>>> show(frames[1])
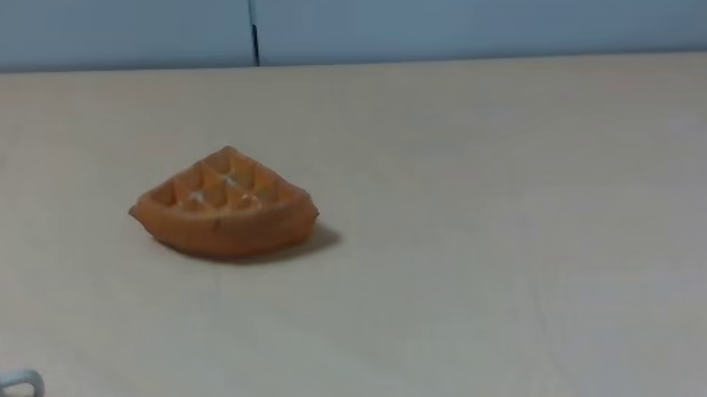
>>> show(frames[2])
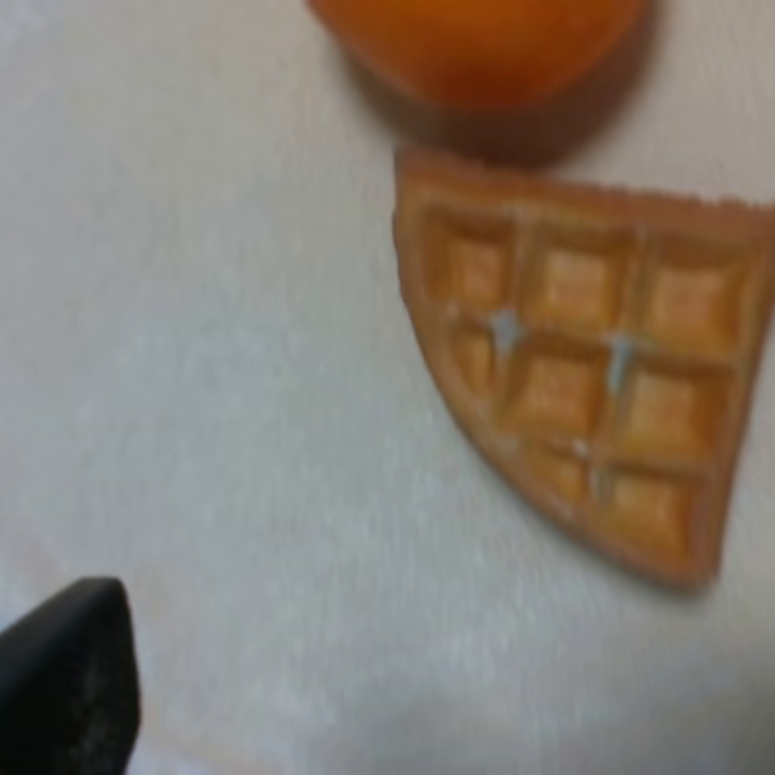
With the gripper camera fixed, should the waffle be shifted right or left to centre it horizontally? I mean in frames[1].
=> right
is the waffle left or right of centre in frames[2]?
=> right
